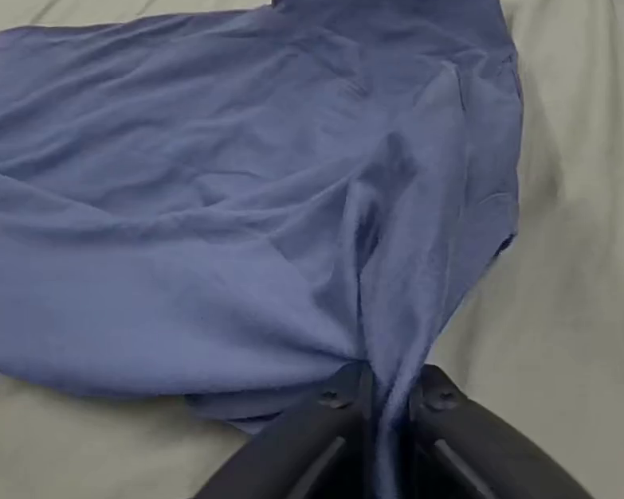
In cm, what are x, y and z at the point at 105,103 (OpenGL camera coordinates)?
(-16.6, 10.8, -32.6)

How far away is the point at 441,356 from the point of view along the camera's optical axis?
22.8 cm

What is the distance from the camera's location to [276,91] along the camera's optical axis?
11.62 inches

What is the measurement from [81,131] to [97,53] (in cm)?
11.1

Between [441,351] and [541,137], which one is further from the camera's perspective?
[541,137]

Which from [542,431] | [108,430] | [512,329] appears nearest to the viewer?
[542,431]

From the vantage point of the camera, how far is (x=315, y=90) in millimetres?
288

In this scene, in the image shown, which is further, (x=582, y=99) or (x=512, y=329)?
(x=582, y=99)

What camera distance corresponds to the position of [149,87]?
32.5 cm

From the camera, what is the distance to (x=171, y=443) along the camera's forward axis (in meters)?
0.236

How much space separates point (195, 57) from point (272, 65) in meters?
0.066

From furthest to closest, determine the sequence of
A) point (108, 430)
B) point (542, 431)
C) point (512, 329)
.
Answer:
point (108, 430) > point (512, 329) > point (542, 431)

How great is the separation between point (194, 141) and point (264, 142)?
0.161ft

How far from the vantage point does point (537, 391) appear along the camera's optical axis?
0.208 metres

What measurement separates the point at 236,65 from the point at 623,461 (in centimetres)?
35.9

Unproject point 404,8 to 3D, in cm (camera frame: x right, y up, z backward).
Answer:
(6.1, 16.9, -28.2)

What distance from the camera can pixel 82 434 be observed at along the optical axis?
25.0 cm

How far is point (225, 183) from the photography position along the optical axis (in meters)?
0.263

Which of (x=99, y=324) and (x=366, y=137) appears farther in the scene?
(x=366, y=137)

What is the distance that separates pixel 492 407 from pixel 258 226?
0.497ft

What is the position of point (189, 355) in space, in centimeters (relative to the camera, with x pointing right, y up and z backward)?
(-5.8, -5.0, -20.8)

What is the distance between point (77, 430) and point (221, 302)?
144mm

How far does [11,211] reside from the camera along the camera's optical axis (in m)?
0.280
